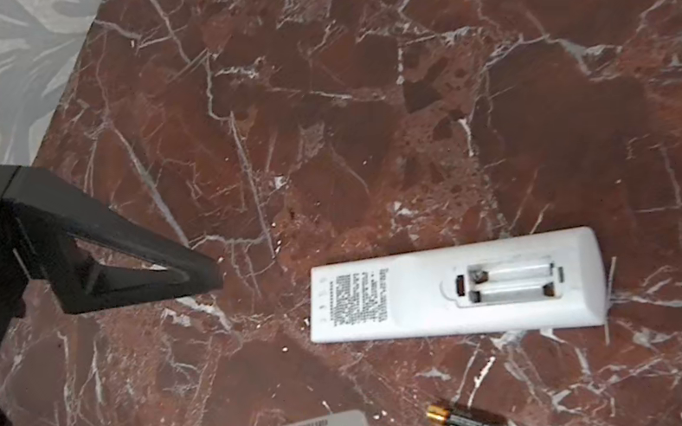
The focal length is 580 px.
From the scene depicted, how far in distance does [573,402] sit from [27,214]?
11.13 inches

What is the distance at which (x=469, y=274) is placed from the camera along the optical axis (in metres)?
0.35

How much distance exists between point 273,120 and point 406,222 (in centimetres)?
15.4

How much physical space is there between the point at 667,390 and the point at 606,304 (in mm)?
47

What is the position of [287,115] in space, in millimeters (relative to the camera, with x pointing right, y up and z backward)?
(-46, 75, -481)

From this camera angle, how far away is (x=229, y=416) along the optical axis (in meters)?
0.44

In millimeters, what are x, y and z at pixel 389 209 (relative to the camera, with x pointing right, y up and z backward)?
(32, 2, -411)

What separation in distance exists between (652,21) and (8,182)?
348mm

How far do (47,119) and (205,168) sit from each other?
1.169 feet

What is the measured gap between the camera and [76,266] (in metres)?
0.23

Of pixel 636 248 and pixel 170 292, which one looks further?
pixel 636 248

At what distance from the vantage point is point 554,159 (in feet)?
1.19

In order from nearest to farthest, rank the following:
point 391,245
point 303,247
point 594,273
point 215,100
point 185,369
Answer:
point 594,273 < point 391,245 < point 303,247 < point 185,369 < point 215,100

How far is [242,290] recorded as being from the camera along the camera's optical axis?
1.513 feet

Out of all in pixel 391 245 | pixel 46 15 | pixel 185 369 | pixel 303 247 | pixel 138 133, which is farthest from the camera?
pixel 46 15

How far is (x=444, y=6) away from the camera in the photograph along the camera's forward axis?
1.407 ft

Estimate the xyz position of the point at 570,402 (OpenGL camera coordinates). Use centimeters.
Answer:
(12.2, -9.5, -32.6)

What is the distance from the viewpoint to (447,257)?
14.20 inches

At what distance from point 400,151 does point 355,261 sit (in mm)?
81

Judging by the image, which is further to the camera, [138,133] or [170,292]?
[138,133]

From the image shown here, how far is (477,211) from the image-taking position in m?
0.38

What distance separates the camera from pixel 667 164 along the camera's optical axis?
13.00 inches
